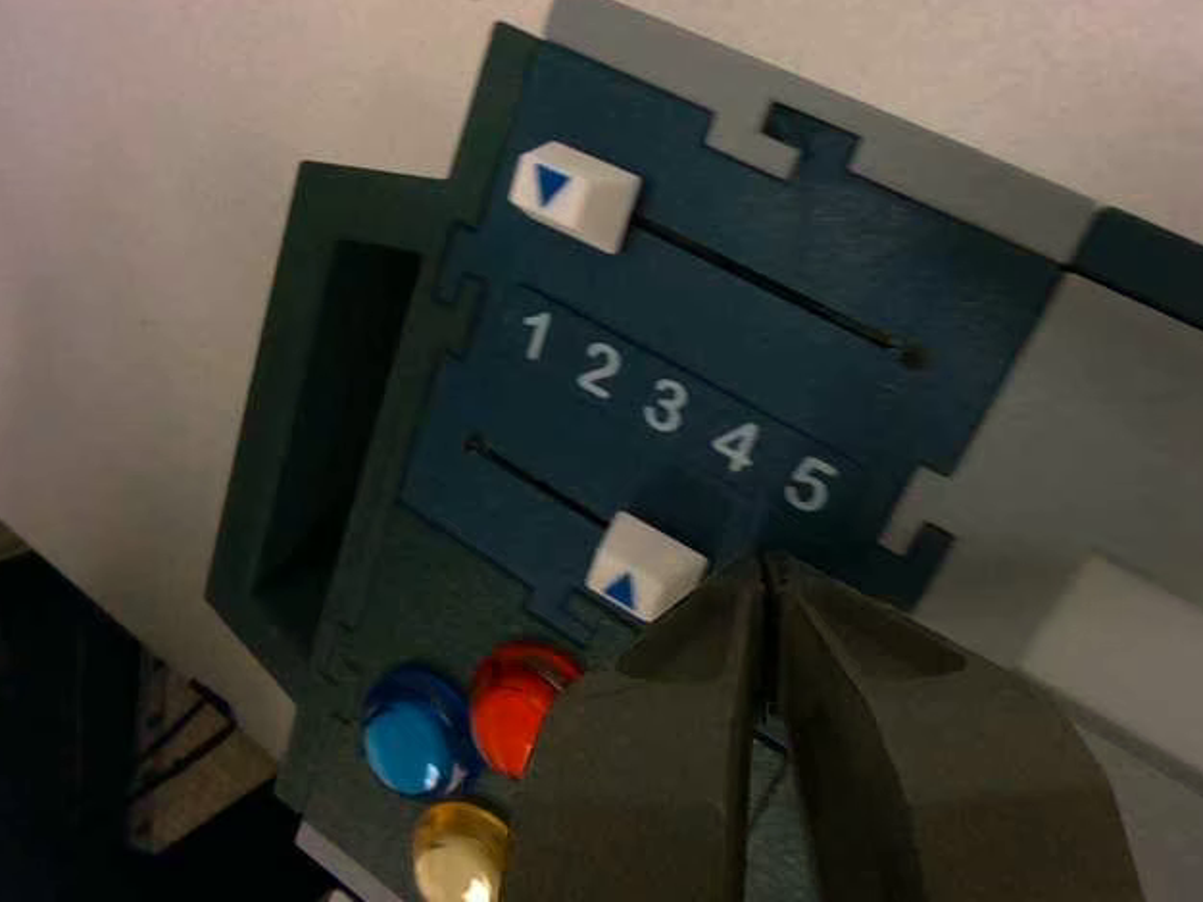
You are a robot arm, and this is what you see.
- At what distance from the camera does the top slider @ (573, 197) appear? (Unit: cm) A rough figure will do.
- 13 cm
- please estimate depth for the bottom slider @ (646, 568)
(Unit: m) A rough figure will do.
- 0.14 m
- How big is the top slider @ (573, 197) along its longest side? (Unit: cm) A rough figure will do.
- 2 cm
